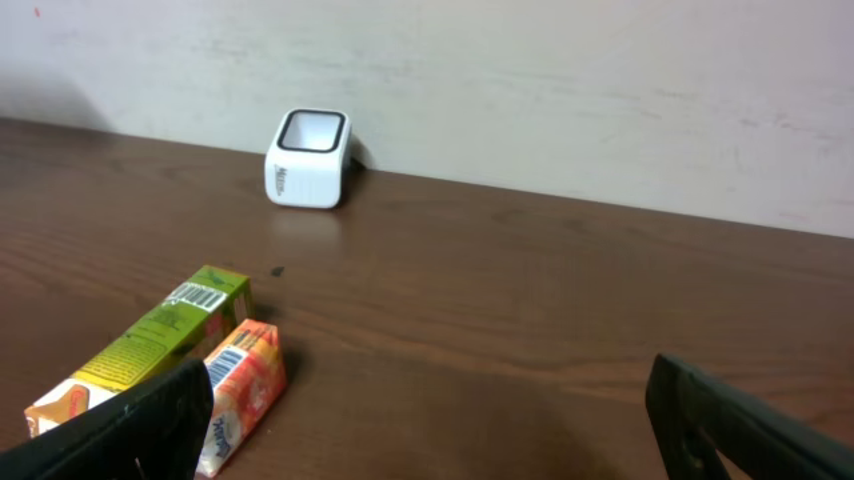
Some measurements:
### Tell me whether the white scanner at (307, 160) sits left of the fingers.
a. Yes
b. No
a

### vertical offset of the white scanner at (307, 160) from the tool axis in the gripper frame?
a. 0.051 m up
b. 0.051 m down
b

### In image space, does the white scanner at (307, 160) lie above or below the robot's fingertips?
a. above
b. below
a

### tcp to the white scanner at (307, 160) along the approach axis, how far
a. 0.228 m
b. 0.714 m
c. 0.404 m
c

